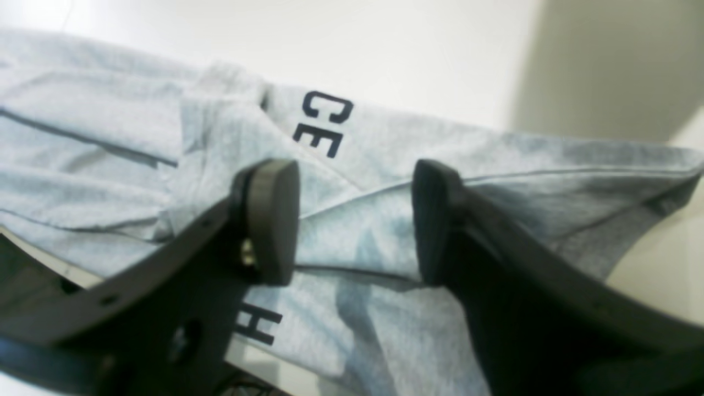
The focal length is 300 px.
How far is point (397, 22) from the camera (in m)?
0.211
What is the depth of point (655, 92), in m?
0.171
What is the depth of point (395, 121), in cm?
19.5
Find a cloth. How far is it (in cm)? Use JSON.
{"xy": [133, 128], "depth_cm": 24.4}
